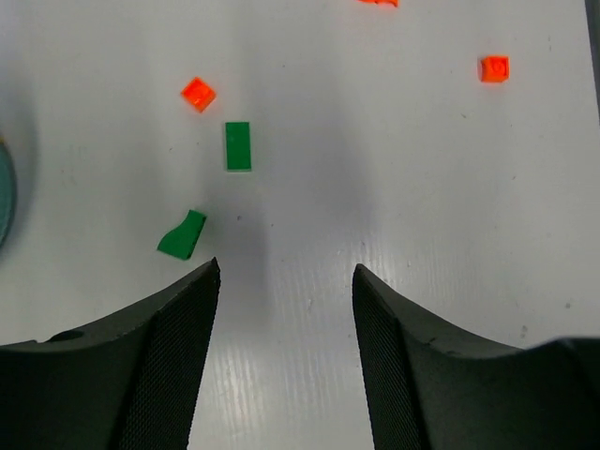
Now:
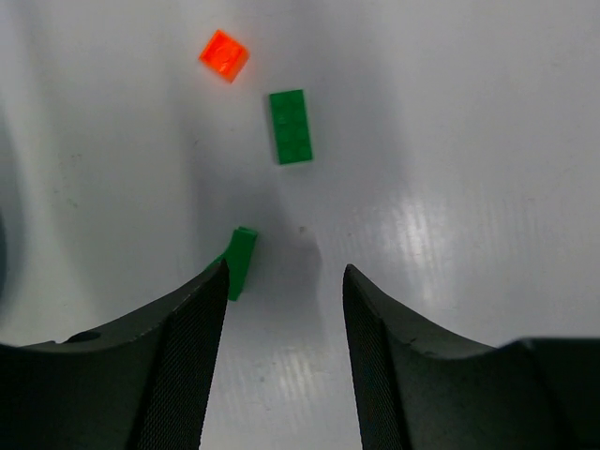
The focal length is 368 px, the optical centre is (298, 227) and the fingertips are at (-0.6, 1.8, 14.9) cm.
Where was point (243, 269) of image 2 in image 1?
[193, 240]
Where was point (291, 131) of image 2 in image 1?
[237, 149]
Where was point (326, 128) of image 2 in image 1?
[263, 150]
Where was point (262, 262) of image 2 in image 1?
[207, 237]
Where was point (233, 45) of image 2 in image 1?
[206, 88]
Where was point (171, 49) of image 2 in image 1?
[161, 85]
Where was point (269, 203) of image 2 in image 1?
[217, 197]
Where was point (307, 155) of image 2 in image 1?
[247, 166]
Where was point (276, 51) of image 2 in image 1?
[234, 95]
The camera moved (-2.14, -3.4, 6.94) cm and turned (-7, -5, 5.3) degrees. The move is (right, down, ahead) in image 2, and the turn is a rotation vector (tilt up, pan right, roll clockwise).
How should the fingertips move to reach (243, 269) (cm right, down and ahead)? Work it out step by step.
In image 1: (193, 240)
Lens distortion: small
With the camera's turn undone = (193, 240) rotated by (7, 5, -5.3) degrees = (226, 203)
Shift in y = 203 - 269 = -66 px
Pixels from centre = 203 - 227 = -24 px
Depth = (focal length * move down - pixels from centre * move ahead) / shift = (368 * (-3.4) - (-24) * 6.94) / (-66) = (-1251.2 - (-166.56)) / (-66) = -1084.64 / (-66) = 16.4 cm
Right of the camera = (x - centre x) * depth / focal length = (243 - 298) * 16.4 / 368 = -2.5 cm
Down from the camera = (y - centre y) * depth / focal length = (269 - 227) * 16.4 / 368 = 1.9 cm
Offset = (right, down, depth) - fingertips = (-2.5, 1.9, 16.4) - (-0.6, 1.8, 14.9) = (-1.9, 0.1, 1.5) cm
Between the fingers? maybe
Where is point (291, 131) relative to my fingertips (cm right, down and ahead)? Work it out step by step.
In image 1: (237, 149)
Lens distortion: small
With the camera's turn undone = (237, 149) rotated by (7, 5, -5.3) degrees = (259, 106)
Shift in x = 259 - 291 = -32 px
Pixels from centre = 259 - 298 = -39 px
Depth = (focal length * move right - pixels from centre * move ahead) / shift = (368 * (-2.14) - (-39) * 6.94) / (-32) = (-787.52 - (-270.66)) / (-32) = -516.86 / (-32) = 16.2 cm
Right of the camera = (x - centre x) * depth / focal length = (291 - 298) * 16.2 / 368 = -0.3 cm
Down from the camera = (y - centre y) * depth / focal length = (131 - 227) * 16.2 / 368 = -4.2 cm
Offset = (right, down, depth) - fingertips = (-0.3, -4.2, 16.2) - (-0.6, 1.8, 14.9) = (0.3, -6.0, 1.3) cm
Between the fingers? no
